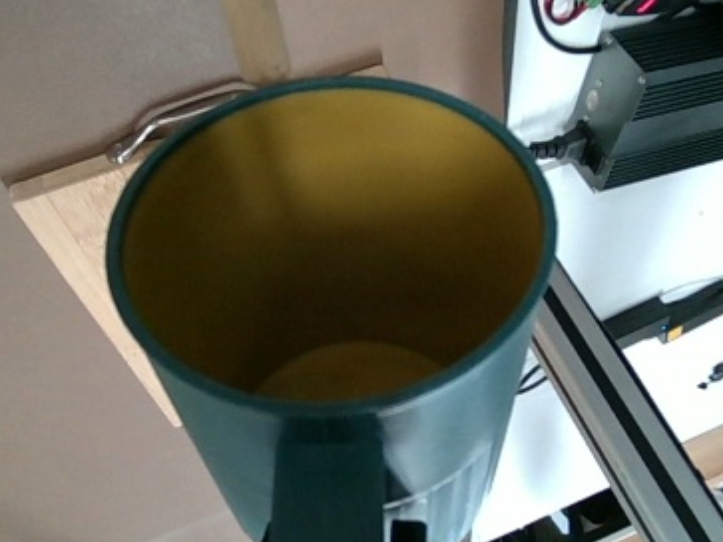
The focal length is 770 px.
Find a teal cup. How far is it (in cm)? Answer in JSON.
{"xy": [331, 252], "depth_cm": 18.6}
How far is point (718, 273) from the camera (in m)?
1.010
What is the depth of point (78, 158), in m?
0.458
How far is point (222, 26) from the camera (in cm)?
43.0
